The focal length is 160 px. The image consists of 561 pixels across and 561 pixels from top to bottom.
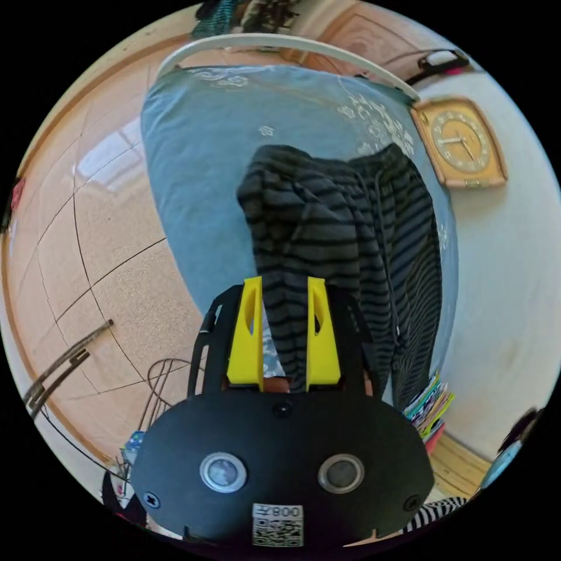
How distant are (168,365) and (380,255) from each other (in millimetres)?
1002

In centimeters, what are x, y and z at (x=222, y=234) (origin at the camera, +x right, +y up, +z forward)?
(-7.4, 6.4, 18.6)

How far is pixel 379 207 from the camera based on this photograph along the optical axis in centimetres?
20.8

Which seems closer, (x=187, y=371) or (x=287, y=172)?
(x=287, y=172)

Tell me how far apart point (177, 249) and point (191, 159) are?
0.387ft

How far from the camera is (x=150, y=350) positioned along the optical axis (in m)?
0.631

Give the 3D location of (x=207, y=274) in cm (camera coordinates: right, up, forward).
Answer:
(-9.5, 1.4, 19.1)

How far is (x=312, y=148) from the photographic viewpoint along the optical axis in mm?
196

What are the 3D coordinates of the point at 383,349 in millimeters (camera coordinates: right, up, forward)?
(219, -139, 306)

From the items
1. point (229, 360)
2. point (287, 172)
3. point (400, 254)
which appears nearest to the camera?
point (229, 360)

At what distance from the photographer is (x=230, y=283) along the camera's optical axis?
0.655 ft

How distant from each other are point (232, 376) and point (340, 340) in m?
0.054

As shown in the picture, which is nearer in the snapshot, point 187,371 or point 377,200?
point 377,200

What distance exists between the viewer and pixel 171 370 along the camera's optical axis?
2.267 feet

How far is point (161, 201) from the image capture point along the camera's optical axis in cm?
15.2

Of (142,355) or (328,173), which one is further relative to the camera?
(142,355)

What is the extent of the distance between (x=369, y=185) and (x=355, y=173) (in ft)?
0.104

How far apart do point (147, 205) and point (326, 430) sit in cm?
87.0

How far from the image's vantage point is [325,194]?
161mm

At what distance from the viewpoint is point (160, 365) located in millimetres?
663

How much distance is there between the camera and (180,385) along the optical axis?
2.374 ft

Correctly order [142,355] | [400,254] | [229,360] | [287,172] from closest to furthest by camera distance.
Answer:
[229,360]
[287,172]
[400,254]
[142,355]

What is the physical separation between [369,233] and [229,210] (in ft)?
0.628
